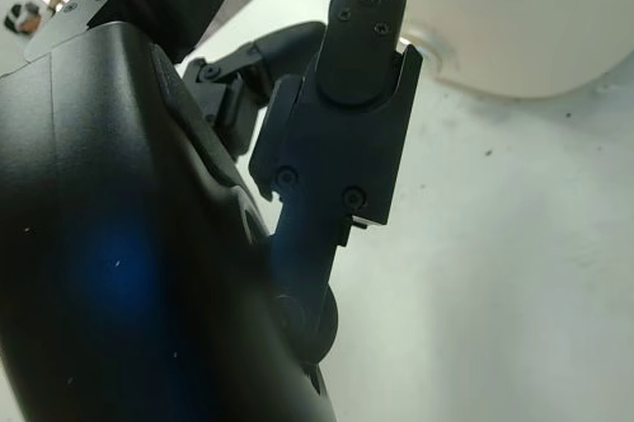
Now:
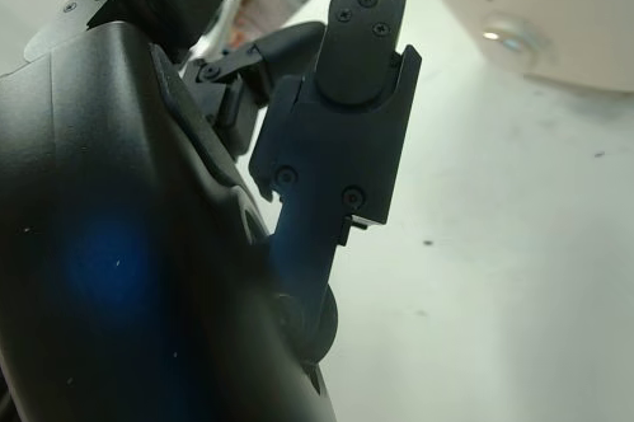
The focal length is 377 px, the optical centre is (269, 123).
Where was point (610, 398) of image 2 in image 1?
[485, 369]
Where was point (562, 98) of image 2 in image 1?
[466, 101]
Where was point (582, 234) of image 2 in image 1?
[472, 223]
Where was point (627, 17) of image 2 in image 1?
[515, 30]
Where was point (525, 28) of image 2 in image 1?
[433, 36]
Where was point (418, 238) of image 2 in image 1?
hidden
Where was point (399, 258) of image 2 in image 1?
hidden
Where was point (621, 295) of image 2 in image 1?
[499, 277]
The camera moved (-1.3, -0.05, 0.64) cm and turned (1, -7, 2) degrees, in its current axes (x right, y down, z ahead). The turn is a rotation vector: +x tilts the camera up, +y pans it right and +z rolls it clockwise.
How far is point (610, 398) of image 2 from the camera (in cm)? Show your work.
In image 1: (485, 369)
Lens distortion: too large to triangulate
Estimated depth ~ 11.7 cm
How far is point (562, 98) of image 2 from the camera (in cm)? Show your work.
In image 1: (466, 101)
Lens distortion: small
Corrected for the turn = (466, 101) rotated by (-1, 7, -2) degrees = (528, 98)
Disparity in x = 528 - 562 = -34 px
Pixels from centre = 528 - 269 = 259 px
Depth = (focal length * move right - pixels from centre * move ahead) / disparity = (377 * (-1.3) - 259 * 0.64) / (-34) = (-490.1 - 165.76) / (-34) = -655.86 / (-34) = 19.3 cm
